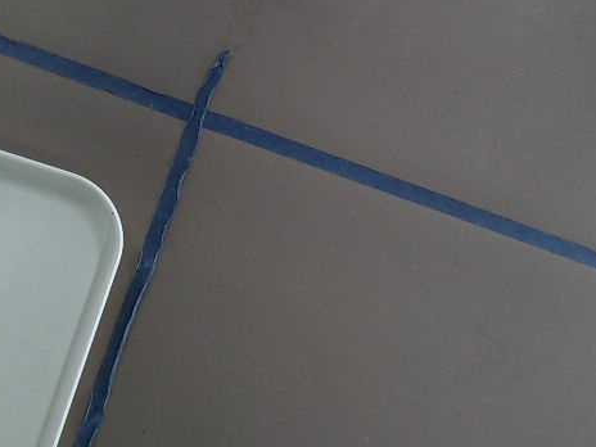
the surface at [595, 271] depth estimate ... 14 inches.
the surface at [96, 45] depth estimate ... 12 inches.
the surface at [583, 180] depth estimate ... 14 inches.
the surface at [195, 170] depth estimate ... 13 inches.
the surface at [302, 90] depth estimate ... 13 inches.
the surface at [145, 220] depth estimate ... 12 inches.
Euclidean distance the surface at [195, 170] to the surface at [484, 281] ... 7 inches.
